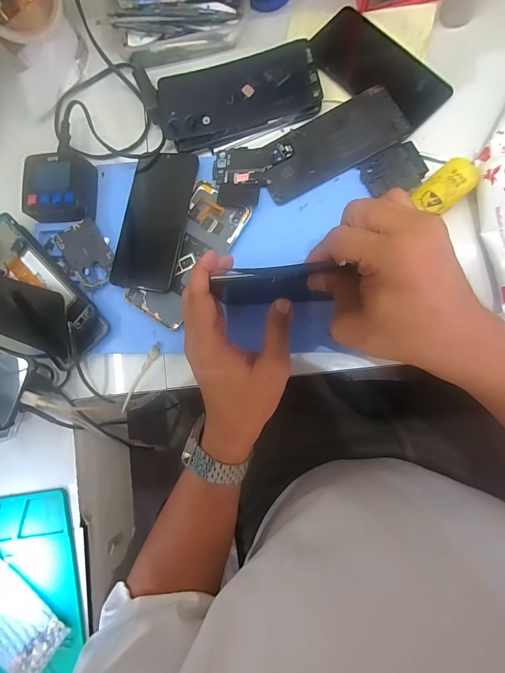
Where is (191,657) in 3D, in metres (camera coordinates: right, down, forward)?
(-0.039, 0.208, 0.214)

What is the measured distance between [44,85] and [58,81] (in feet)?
0.054

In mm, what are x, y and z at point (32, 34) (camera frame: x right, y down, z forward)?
(-244, -336, 368)

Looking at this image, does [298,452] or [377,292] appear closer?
[377,292]

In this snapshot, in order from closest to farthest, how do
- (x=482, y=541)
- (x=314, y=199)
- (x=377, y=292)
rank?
(x=377, y=292) → (x=482, y=541) → (x=314, y=199)

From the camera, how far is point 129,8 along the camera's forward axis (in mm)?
370

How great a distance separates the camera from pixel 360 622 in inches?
8.13

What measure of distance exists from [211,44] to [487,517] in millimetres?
567

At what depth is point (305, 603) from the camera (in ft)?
0.742

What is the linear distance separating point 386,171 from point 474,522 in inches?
13.32

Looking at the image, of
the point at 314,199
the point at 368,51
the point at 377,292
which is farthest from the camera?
the point at 368,51

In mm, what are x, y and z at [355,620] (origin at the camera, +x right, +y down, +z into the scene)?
(65, 179, 208)

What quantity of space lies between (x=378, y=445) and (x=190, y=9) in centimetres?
59.4

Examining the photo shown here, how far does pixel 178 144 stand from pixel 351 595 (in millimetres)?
449

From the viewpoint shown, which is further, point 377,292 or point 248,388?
point 248,388

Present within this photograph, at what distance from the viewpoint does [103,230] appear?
1.237 ft

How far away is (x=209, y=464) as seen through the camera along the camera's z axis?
28.7cm

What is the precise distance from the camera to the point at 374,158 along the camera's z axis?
345mm

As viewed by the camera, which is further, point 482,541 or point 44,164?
point 44,164

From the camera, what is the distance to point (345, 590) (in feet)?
0.758

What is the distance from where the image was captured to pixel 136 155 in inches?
14.83

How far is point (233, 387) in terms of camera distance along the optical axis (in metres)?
0.261

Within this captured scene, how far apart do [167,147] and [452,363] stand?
36.1 cm
